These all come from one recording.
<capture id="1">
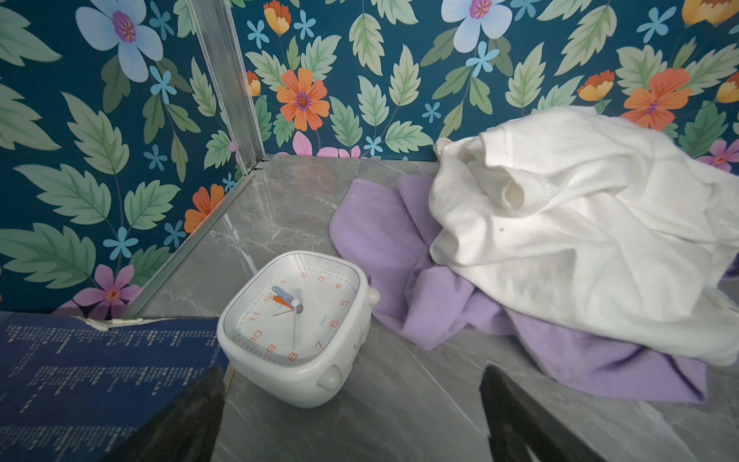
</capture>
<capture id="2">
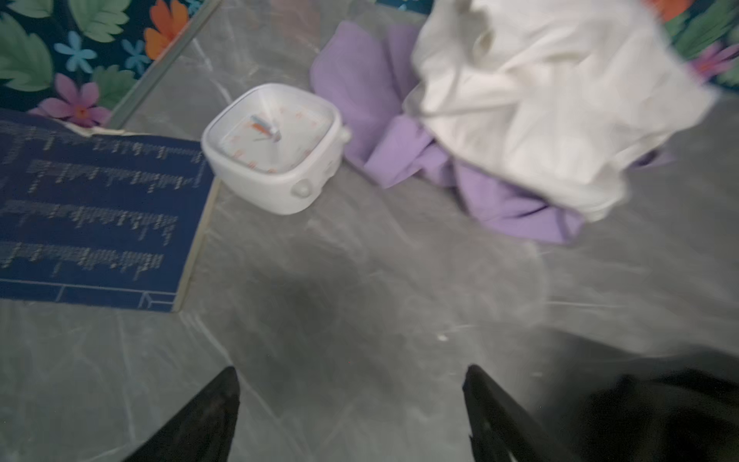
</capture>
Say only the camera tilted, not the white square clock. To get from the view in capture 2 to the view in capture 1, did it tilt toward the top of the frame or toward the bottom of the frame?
toward the top of the frame
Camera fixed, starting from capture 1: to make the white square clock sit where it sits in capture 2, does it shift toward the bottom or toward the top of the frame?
toward the top
